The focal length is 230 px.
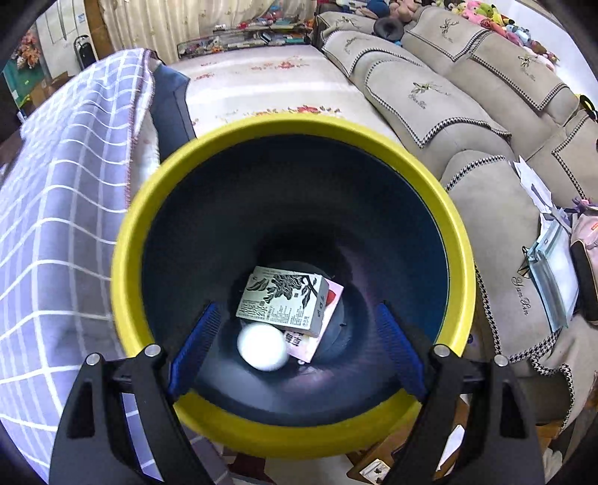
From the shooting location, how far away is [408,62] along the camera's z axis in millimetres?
825

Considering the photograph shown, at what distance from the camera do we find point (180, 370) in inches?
2.55

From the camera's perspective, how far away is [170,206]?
15.0 cm

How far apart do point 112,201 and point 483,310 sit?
82.4 centimetres

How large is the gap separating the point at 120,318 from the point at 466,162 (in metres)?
0.827

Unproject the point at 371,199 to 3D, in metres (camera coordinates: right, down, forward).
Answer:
(0.068, -0.041, 0.199)

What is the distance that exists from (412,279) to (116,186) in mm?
255

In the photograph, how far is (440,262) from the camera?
0.141 metres

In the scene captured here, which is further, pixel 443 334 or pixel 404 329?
pixel 443 334

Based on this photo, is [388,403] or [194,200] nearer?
[388,403]

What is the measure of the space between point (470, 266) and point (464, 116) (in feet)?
2.717

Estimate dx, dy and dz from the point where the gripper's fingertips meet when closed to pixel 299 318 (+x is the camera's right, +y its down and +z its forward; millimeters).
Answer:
(2, 52, 137)

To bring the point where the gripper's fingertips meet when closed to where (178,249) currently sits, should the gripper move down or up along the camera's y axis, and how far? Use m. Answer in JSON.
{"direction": "up", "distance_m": 0.032}

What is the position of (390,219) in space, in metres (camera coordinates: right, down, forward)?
(0.083, -0.022, 0.192)

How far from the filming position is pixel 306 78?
1.136 meters

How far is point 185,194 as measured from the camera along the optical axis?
0.524 ft

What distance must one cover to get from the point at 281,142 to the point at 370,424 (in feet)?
0.668

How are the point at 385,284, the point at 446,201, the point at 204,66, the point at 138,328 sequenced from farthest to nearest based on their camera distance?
1. the point at 204,66
2. the point at 385,284
3. the point at 446,201
4. the point at 138,328

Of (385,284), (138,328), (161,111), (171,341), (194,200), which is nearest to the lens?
(171,341)

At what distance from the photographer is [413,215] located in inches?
6.56

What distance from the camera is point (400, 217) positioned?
181 mm

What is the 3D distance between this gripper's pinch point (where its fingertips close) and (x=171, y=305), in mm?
96

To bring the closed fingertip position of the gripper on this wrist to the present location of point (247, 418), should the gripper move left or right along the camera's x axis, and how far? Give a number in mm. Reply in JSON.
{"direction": "left", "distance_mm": 27}

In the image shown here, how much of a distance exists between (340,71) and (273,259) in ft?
5.110

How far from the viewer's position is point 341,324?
1.010 ft

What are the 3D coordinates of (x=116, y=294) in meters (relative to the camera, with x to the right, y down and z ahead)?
(-0.102, 0.028, 0.098)

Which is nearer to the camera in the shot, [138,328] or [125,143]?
[138,328]
